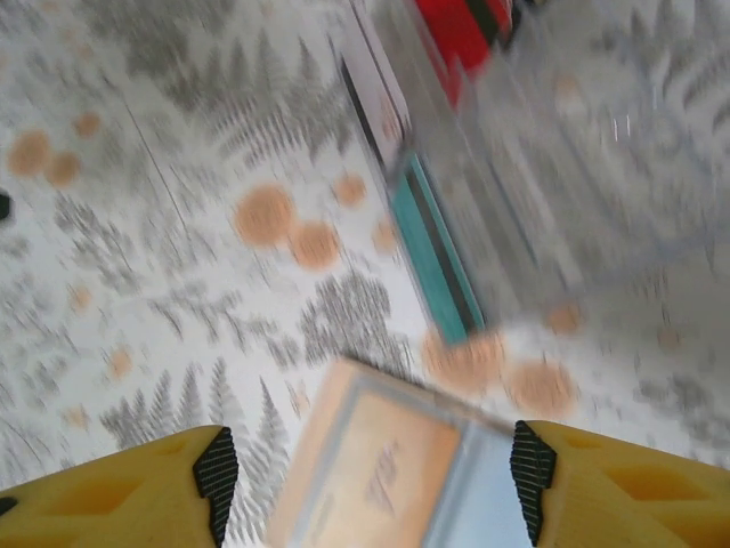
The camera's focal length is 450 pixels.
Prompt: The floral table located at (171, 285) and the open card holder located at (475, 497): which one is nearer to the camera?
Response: The open card holder.

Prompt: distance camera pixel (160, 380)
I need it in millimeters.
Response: About 270mm.

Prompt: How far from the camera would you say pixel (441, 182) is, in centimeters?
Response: About 20cm.

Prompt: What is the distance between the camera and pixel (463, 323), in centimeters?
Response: About 20cm.

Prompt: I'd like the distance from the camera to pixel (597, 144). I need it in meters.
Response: About 0.24m.

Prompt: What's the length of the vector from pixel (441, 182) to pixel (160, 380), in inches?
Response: About 8in.

